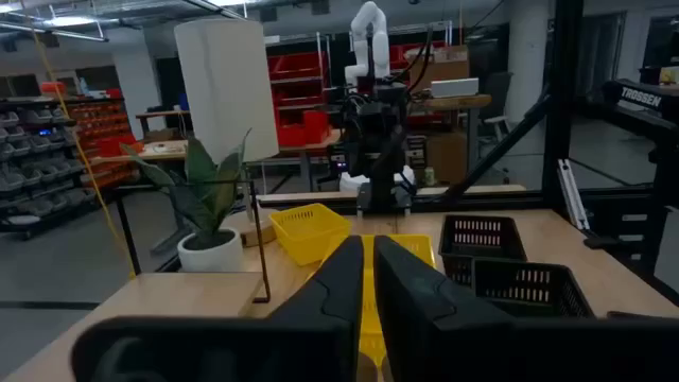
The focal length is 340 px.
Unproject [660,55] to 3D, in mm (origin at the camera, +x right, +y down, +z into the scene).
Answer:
(3689, -1603, 3945)

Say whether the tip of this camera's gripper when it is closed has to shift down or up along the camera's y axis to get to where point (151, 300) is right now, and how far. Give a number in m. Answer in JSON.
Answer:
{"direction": "down", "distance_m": 0.119}

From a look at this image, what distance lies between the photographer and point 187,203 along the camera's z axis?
508 millimetres

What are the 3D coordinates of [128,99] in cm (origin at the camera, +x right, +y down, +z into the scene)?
(-285.0, -126.8, 455.1)

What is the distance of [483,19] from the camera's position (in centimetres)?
388.6

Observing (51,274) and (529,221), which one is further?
(51,274)

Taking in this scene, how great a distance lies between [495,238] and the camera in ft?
2.085

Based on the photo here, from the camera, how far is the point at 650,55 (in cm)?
397.3

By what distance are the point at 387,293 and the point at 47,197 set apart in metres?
4.584

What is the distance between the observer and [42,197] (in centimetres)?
348.5

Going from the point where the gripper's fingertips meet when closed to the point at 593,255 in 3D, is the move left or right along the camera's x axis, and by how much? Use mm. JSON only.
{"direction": "right", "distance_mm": 407}

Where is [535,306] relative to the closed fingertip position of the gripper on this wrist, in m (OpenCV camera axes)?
(0.242, 0.127, 0.334)

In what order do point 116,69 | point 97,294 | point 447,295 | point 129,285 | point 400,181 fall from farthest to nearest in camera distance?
point 116,69 → point 97,294 → point 400,181 → point 129,285 → point 447,295

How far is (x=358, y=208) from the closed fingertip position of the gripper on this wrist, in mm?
690

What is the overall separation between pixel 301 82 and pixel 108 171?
2397 millimetres

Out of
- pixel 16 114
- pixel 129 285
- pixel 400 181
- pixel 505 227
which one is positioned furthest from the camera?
pixel 16 114

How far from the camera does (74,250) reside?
2852 millimetres

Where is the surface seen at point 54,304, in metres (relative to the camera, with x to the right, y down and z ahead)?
(-1.766, 0.676, 2.087)

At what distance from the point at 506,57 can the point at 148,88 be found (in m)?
4.529

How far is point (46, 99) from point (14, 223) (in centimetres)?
136.9

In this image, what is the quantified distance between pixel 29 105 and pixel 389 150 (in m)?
4.526

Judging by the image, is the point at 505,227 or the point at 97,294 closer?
the point at 505,227

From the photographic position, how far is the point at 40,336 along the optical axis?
1790 millimetres

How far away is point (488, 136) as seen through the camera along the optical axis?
349.1 cm

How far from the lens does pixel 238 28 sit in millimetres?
603

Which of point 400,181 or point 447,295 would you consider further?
point 400,181

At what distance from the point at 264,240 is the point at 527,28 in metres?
4.376
